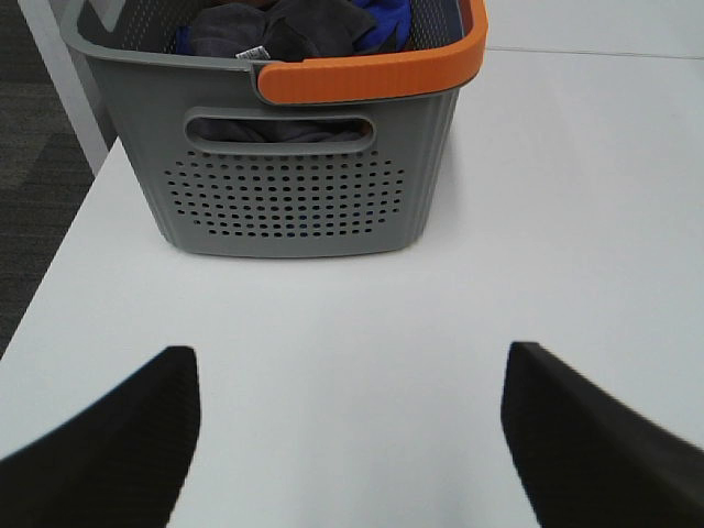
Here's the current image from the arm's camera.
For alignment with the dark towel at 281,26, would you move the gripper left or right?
Left.

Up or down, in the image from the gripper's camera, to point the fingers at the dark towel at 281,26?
Up.

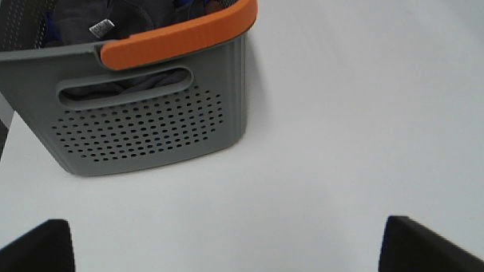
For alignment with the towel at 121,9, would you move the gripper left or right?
Left.

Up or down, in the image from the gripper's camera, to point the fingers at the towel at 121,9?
Up.

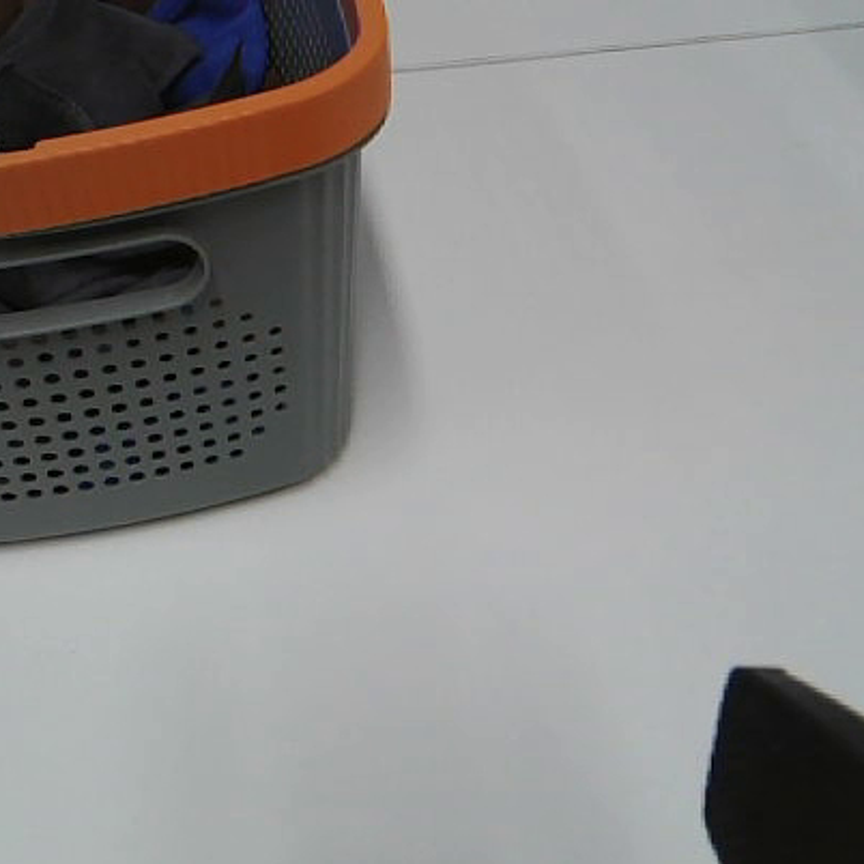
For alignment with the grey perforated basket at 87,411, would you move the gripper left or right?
Left.

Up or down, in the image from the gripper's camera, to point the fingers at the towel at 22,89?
Up.

